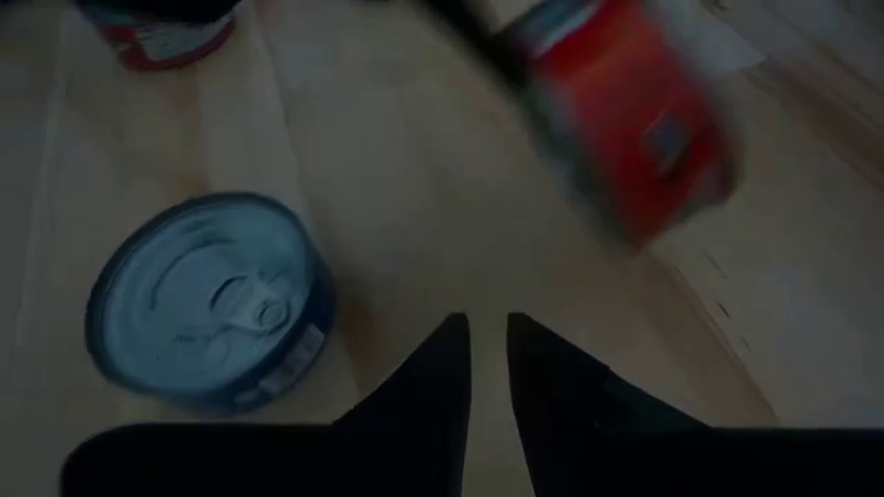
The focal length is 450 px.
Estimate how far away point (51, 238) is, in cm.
22.3
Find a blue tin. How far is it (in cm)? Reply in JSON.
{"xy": [206, 296], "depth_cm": 16.6}
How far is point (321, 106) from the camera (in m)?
0.260
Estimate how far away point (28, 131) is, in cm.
26.7
